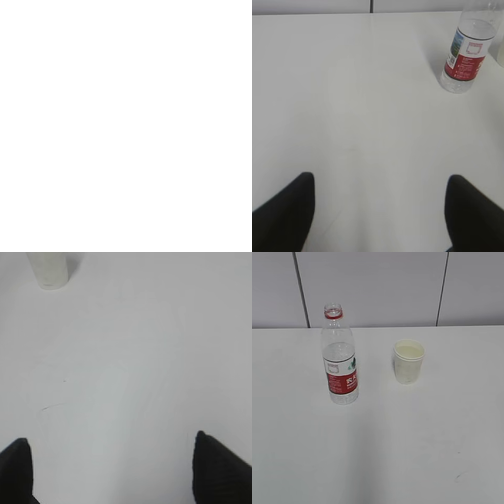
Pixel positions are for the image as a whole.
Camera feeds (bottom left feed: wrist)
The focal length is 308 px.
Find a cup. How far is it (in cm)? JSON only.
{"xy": [47, 269], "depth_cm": 48.0}
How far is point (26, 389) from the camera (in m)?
0.408
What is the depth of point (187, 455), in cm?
34.7
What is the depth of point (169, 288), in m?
0.504
